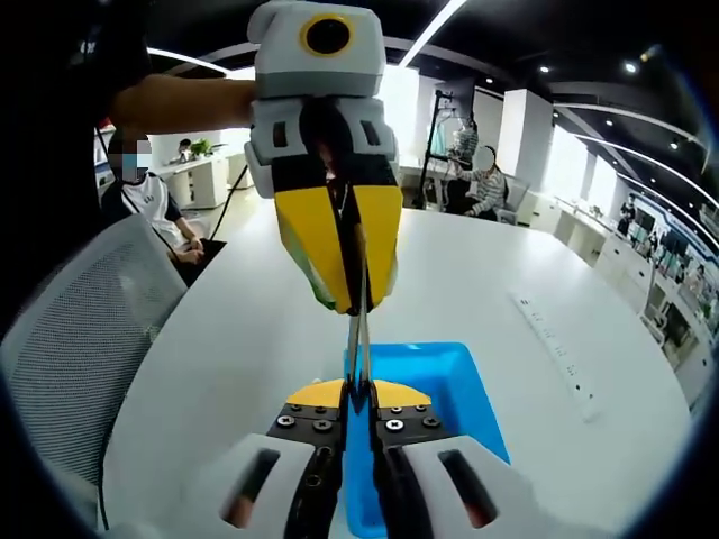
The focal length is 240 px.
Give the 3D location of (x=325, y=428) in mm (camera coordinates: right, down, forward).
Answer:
(-12, 51, 66)

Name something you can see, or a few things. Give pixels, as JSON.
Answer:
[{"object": "tweezers", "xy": [360, 320]}]

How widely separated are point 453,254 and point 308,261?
1.593 feet

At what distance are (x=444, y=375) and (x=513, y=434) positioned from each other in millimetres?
112

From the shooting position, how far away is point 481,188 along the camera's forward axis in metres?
1.92

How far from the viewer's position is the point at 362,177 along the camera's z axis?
0.09m

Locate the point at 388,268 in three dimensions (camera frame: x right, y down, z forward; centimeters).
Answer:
(1.0, -0.2, 8.3)

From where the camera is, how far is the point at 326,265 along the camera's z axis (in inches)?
3.08

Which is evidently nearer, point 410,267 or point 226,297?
point 226,297

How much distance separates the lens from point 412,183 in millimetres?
2496

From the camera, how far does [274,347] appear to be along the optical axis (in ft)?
0.84

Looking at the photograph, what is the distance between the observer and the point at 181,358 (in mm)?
213

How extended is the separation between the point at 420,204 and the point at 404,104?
7.569ft

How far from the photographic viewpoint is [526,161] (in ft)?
9.76

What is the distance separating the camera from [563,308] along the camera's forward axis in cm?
36.3

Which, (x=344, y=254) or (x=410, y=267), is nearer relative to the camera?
(x=344, y=254)

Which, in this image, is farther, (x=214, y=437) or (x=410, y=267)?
(x=410, y=267)

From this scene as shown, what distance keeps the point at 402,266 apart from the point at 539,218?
3.30 m
